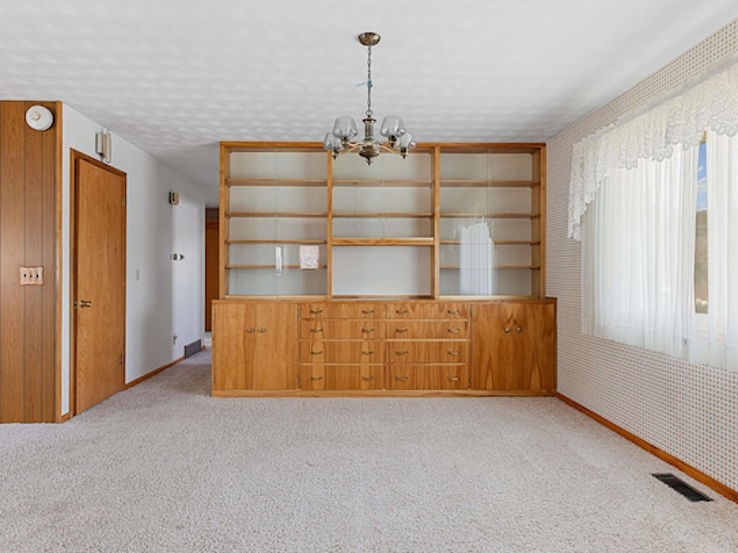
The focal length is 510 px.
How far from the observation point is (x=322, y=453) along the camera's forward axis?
10.7 ft

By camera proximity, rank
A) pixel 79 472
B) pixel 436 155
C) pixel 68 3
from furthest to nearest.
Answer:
pixel 436 155, pixel 79 472, pixel 68 3

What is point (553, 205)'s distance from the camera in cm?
492

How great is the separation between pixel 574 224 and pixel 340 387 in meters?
2.58

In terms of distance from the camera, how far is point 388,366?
4.85 meters

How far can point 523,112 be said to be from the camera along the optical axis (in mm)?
4159

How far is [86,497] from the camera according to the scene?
257 cm

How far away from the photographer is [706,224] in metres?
2.83

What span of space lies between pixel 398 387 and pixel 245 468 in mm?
2122

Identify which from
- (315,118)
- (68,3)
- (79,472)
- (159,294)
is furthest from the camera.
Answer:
(159,294)

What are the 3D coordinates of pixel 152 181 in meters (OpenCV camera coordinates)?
(-2.46, -1.08, 5.70)

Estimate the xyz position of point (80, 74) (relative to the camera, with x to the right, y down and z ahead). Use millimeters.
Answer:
(-1909, -1341, 3309)

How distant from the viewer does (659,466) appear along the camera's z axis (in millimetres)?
3101

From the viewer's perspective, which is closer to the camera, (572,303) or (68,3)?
(68,3)

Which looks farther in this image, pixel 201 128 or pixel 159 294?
pixel 159 294

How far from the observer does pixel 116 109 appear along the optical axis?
4.02 metres

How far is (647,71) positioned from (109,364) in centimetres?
497

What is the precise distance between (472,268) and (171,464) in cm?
332

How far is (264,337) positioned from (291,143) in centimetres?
195

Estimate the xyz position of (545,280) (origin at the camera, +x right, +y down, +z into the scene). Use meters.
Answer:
(1.76, 0.04, 5.09)

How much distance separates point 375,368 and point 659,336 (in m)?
2.47

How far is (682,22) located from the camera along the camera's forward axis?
268cm
